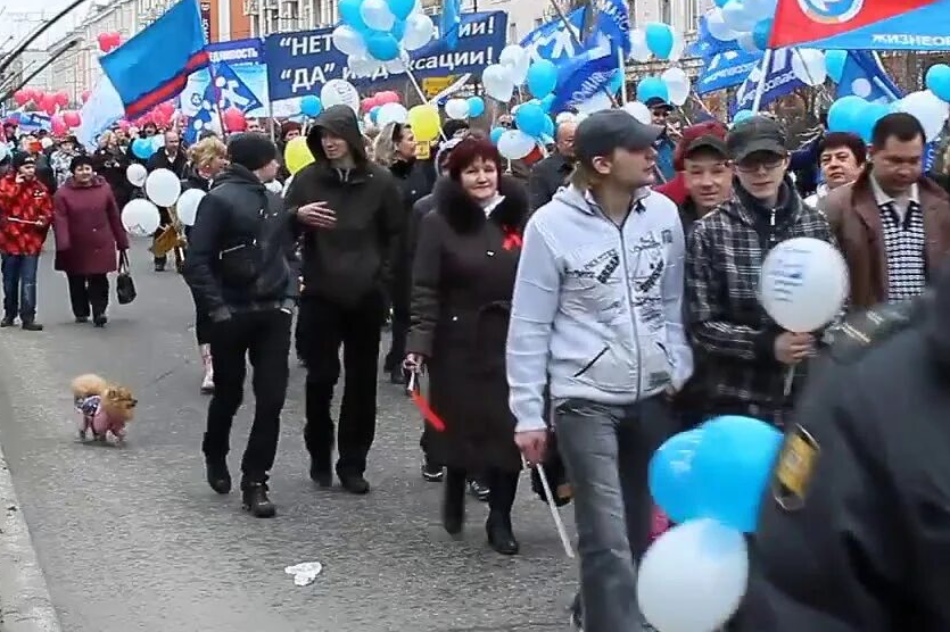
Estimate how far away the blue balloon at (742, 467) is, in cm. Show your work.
Endpoints: (747, 417), (715, 520)
True size ≈ 19.2 cm
Size in pixels = √((747 − 715)² + (520 − 417)²) = 108 px
Focal length ≈ 1760 px
Depth = focal length × true size / size in pixels = 1760 × 19.2 / 108 = 312.9 cm
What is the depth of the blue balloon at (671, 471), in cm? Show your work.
Endpoints: (678, 433), (670, 525)
True size ≈ 17.5 cm
Size in pixels = √((678 − 670)² + (525 − 433)²) = 92 px
Depth = focal length × true size / size in pixels = 1760 × 17.5 / 92 = 334.8 cm
